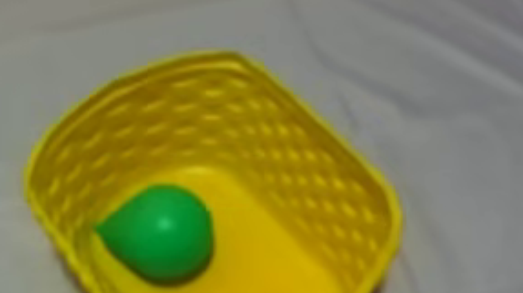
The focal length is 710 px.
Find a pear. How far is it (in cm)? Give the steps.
Position in the image: (157, 235)
Endpoints: (133, 197), (194, 276)
Span in pixels = sqrt((194 - 133)^2 + (276 - 197)^2) = 100 px
Real span: about 6.8 cm
Distance = focal length * real span / span in pixels = 710 * 6.8 / 100 = 48.3 cm
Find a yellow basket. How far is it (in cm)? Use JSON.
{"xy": [195, 124], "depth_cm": 51.2}
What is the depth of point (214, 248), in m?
0.49
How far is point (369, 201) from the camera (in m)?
0.42
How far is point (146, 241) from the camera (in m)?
0.47
